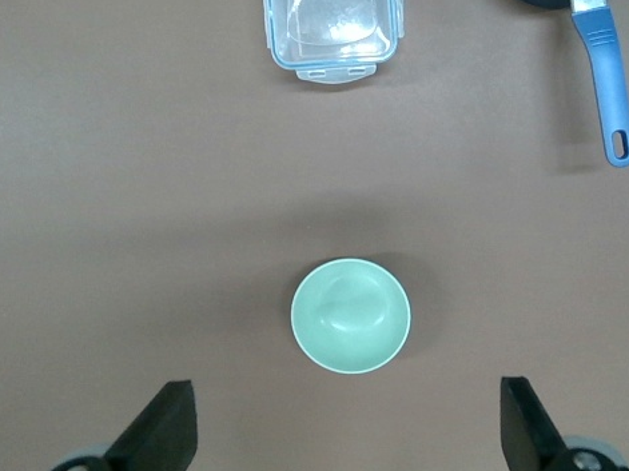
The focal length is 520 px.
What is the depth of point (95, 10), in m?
0.589
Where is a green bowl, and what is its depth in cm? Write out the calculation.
Location: (350, 316)
Edges: (291, 316), (409, 316)
Size in pixels = 409 - 291 = 118 px
Real size: about 13.5 cm
Depth = focal length * real size / size in pixels = 520 * 13.5 / 118 = 59.5 cm
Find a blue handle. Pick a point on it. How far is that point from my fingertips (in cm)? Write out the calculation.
Where the fingertips would meet: at (348, 387), depth: about 16.4 cm
Blue handle: at (597, 30), depth: about 50.4 cm
Ahead = object depth - fingertip depth = 50.4 - 16.4 = 34.0 cm
Right of the fingertips: about 22.2 cm
Down from the fingertips: about -22.6 cm
Total distance = sqrt(ahead^2 + right^2 + down^2) = sqrt(34.0^2 + 22.2^2 + (-22.6)^2) = 46.5 cm
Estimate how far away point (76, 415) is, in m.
0.656
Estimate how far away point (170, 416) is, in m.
0.131
